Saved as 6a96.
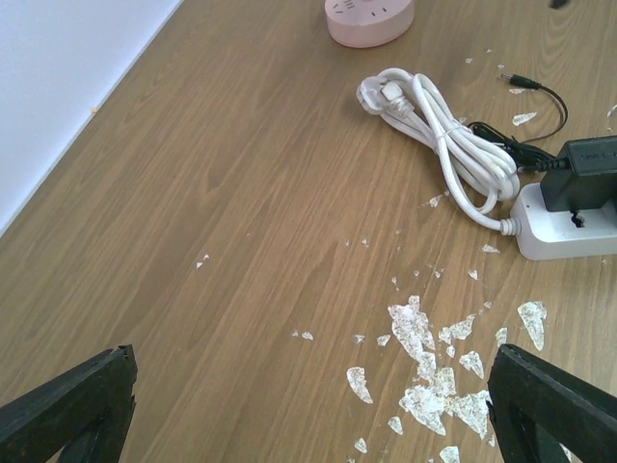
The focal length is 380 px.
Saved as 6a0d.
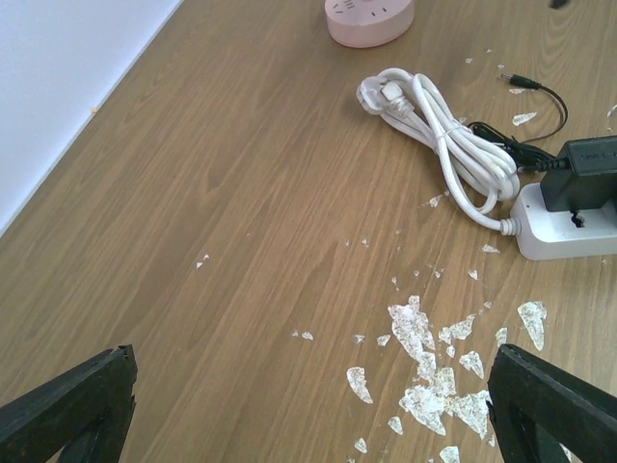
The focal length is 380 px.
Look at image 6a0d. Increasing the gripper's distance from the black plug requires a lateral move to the left.
